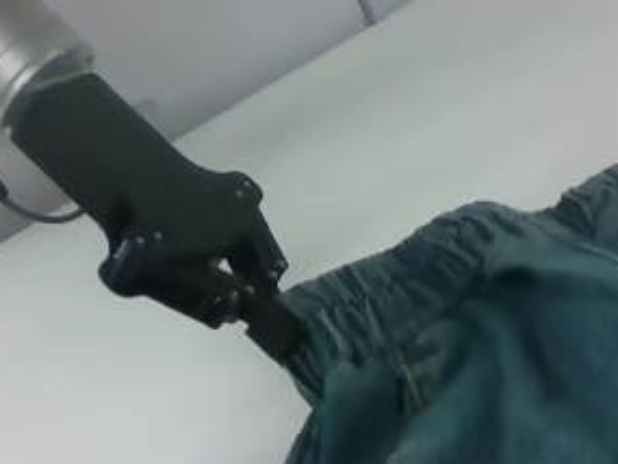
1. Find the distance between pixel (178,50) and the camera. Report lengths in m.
roughly 0.855 m
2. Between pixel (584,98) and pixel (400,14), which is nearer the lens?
pixel (584,98)
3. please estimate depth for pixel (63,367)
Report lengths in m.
roughly 0.678 m
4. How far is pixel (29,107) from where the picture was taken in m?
roughly 0.498 m
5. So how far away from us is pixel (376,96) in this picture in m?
roughly 0.794 m
